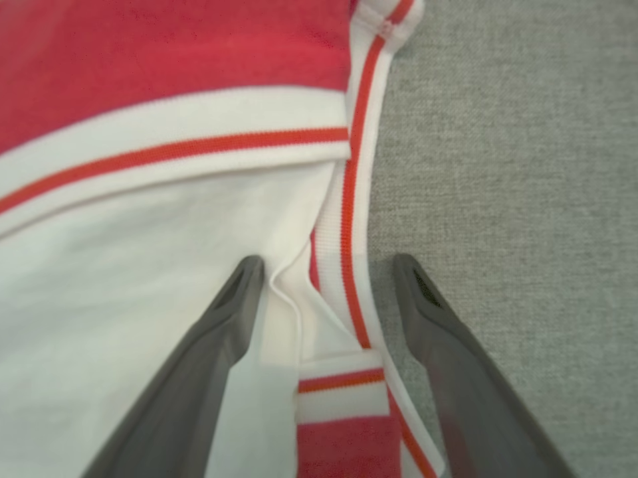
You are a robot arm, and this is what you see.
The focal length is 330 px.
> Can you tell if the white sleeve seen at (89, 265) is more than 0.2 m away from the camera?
no
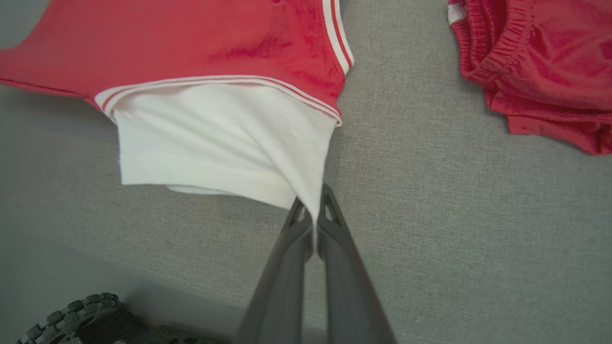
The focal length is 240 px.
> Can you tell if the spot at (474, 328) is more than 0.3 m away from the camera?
no
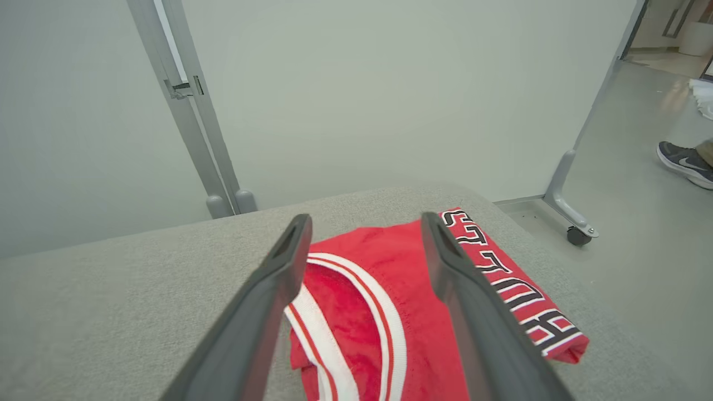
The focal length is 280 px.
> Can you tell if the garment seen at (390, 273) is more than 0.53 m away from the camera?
no
